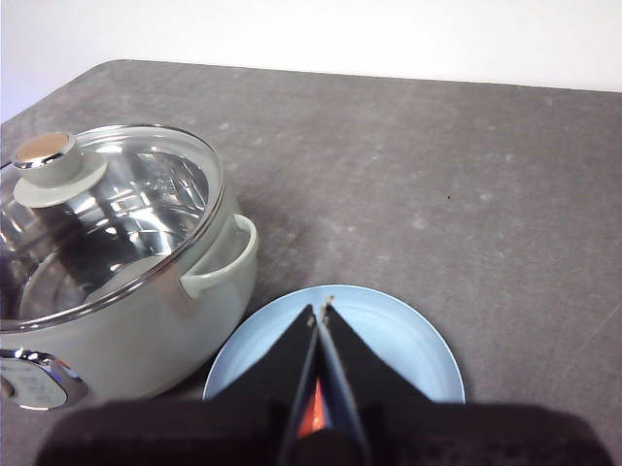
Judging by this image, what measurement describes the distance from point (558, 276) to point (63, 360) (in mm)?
417

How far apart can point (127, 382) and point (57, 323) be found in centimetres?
8.0

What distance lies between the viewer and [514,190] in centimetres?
50.6

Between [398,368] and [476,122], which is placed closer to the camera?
[398,368]

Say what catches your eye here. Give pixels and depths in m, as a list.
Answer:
- lid (108,210): 0.447 m

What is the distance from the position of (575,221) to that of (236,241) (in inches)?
13.85

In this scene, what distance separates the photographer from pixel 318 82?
0.772 metres

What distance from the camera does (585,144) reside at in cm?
54.9

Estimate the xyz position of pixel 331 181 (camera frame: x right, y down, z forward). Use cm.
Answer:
(1.7, -6.5, 56.4)

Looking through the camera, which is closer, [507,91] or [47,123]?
[507,91]

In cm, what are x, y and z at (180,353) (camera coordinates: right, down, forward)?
(-10.8, 9.6, 34.4)

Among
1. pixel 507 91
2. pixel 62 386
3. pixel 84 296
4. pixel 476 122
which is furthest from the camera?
pixel 507 91

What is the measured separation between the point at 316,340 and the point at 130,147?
15.17 inches

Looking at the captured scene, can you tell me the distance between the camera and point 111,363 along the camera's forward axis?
31.1 cm

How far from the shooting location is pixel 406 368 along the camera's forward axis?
14.43 inches

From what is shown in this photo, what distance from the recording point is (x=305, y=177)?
577mm

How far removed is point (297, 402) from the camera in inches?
3.38

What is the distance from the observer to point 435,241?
1.533ft
